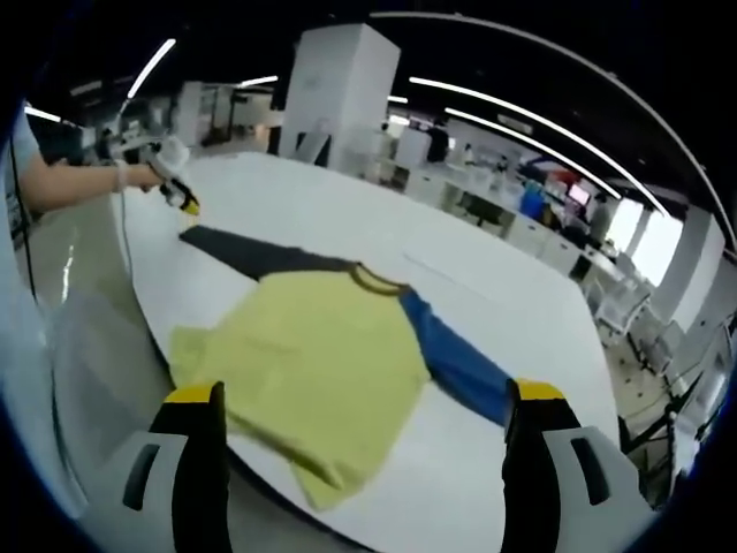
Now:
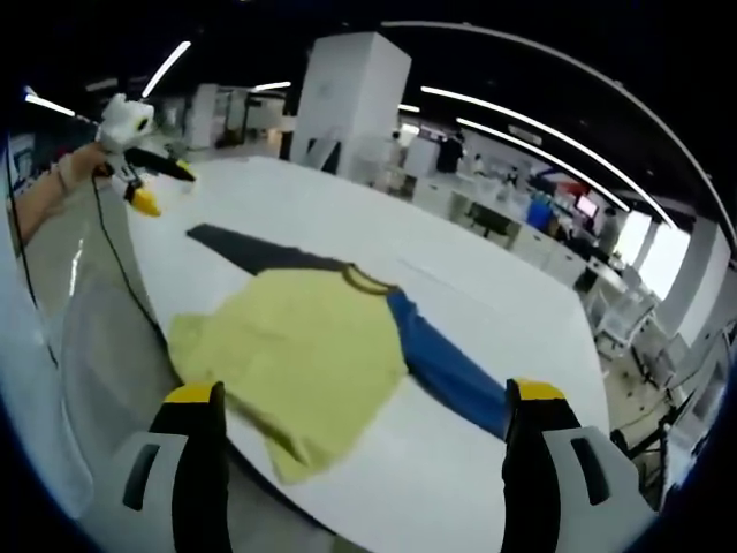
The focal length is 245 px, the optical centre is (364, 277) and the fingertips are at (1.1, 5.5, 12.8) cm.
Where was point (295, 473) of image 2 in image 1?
[327, 498]
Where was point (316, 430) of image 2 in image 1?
[344, 451]
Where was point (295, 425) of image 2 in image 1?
[322, 449]
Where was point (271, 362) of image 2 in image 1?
[284, 379]
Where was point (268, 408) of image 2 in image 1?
[291, 432]
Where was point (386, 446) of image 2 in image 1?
[415, 459]
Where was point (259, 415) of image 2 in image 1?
[282, 440]
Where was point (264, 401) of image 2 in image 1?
[283, 424]
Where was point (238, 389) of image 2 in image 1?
[253, 413]
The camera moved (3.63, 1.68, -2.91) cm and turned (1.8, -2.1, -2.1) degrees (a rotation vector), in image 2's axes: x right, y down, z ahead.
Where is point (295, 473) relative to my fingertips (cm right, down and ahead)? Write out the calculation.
Match in image 1: (327, 498)
Lens distortion: too large to triangulate
Depth by eye ≈ 19.7 cm
Right of the camera ≈ -7.6 cm
Down from the camera ≈ 21.7 cm
From the fingertips = (right, down, depth) - fingertips = (-7.6, 21.7, 19.7) - (1.1, 5.5, 12.8) = (-8.7, 16.2, 6.9) cm
Between the fingers? no
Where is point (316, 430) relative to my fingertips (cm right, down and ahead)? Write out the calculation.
Match in image 1: (344, 451)
Lens distortion: too large to triangulate
Depth by eye ≈ 24.5 cm
Right of the camera ≈ -5.7 cm
Down from the camera ≈ 18.2 cm
From the fingertips = (right, down, depth) - fingertips = (-5.7, 18.2, 24.5) - (1.1, 5.5, 12.8) = (-6.8, 12.7, 11.7) cm
Between the fingers? no
